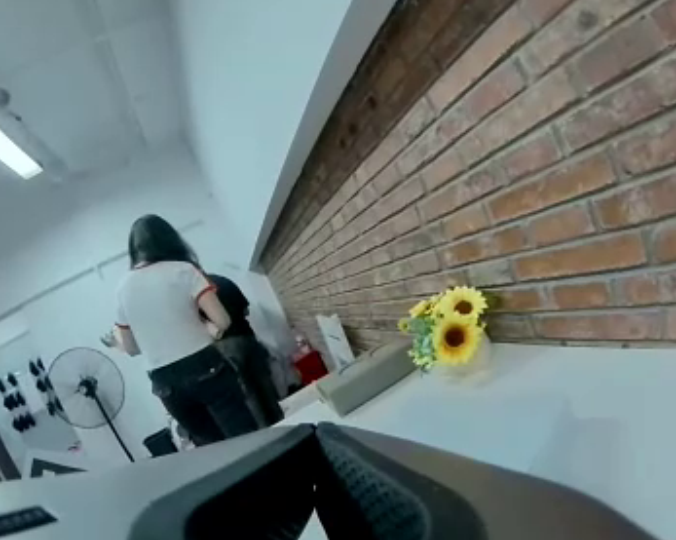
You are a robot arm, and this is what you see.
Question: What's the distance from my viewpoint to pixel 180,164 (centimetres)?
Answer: Somewhere near 294.0 cm.

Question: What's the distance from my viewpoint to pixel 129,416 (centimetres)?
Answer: Somewhere near 232.9 cm.

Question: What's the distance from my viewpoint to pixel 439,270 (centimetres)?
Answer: Somewhere near 71.2 cm.

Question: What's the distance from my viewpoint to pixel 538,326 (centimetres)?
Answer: Somewhere near 51.1 cm.

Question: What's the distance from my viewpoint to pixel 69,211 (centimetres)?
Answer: Somewhere near 246.3 cm.

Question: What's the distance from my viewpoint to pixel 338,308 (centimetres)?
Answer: Somewhere near 147.3 cm.

